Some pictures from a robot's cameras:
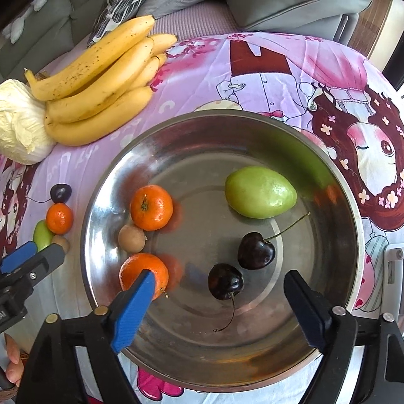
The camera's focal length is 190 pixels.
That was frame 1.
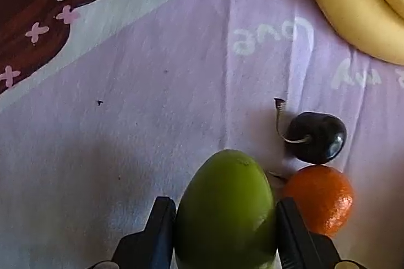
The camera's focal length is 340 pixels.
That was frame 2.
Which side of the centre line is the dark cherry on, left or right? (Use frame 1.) left
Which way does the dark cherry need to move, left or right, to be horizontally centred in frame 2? left
